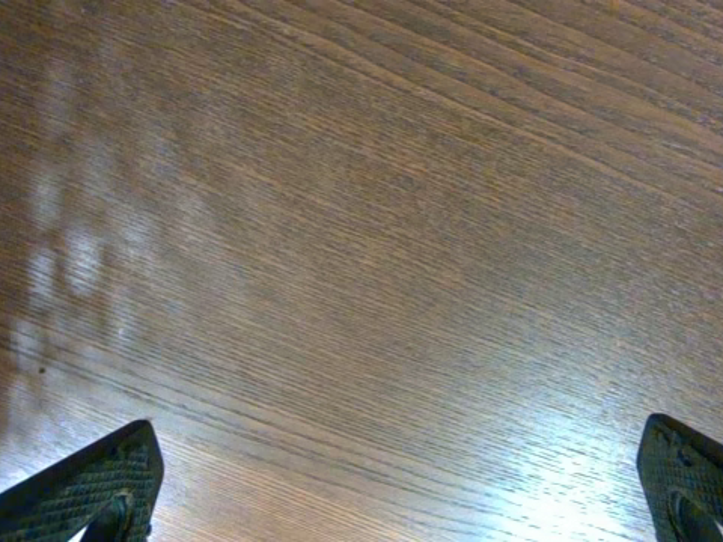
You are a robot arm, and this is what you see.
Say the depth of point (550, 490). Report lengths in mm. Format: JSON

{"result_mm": 197}

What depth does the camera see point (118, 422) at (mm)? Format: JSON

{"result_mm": 236}

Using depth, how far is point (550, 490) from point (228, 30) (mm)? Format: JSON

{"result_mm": 213}

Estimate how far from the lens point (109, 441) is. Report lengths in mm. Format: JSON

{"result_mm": 84}

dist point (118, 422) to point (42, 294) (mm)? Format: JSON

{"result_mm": 67}

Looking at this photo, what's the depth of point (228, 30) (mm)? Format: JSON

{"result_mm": 164}

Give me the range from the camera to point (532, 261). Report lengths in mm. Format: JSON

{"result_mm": 167}

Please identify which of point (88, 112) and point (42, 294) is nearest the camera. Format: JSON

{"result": "point (88, 112)"}

